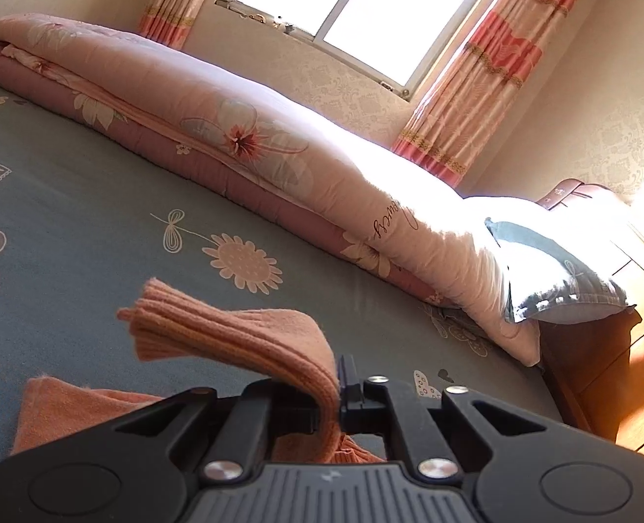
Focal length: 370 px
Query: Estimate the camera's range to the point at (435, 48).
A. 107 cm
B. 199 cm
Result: B
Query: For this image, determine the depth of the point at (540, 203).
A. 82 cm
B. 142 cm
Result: B
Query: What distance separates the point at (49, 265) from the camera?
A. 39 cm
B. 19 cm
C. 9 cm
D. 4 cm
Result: A
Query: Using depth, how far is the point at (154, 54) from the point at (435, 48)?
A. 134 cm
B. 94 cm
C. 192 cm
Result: C
